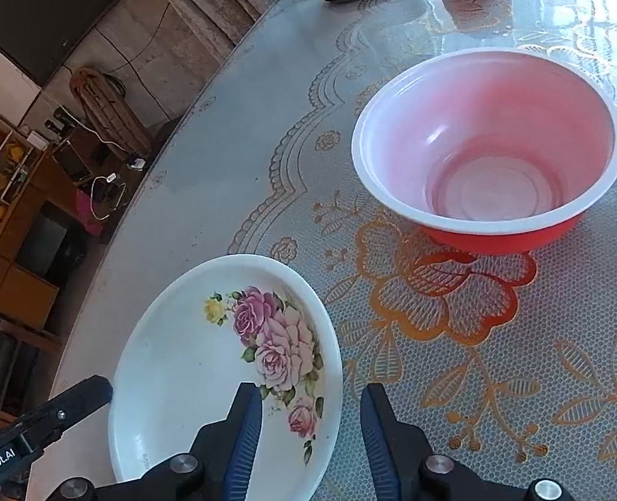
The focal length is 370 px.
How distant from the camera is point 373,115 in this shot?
165 millimetres

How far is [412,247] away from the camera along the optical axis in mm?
180

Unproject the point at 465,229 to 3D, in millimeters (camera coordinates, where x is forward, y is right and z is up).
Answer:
(110, 49, 8)

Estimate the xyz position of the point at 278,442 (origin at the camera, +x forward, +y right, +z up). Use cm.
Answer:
(15.7, -1.5, -8.9)

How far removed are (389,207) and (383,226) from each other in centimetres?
6.8

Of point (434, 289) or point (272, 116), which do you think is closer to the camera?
point (434, 289)

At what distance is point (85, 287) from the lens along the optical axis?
208.7 cm

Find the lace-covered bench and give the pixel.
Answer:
(530,356)

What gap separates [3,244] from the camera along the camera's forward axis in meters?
1.838

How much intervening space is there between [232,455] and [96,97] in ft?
6.151

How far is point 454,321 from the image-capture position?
150 millimetres

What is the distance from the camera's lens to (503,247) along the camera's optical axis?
0.125 meters

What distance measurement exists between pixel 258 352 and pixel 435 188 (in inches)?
4.95

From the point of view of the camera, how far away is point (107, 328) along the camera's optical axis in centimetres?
28.8

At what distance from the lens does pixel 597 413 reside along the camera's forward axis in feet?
0.323

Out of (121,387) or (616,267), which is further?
(121,387)

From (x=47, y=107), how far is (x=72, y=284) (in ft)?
4.069

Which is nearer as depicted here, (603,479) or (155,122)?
(603,479)
